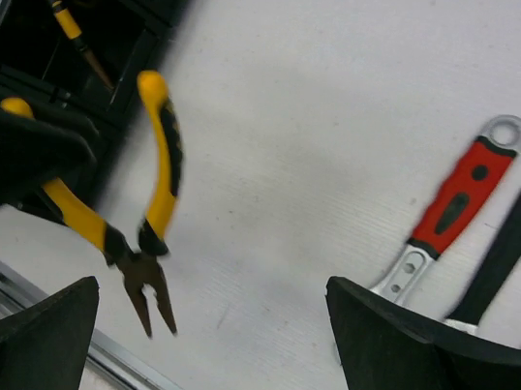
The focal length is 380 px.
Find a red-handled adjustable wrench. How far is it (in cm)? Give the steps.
Pixel: (475, 178)
Edge pixels: (435, 198), (469, 222)
Apparent size = √((469 - 435)² + (222 - 198)²) = 42 px
Actual size ≈ 3.2 cm
Depth = focal length × actual size / apparent size = 380 × 3.2 / 42 = 29.0 cm
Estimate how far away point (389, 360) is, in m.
0.096
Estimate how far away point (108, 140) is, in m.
0.403
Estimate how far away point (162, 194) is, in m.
0.177
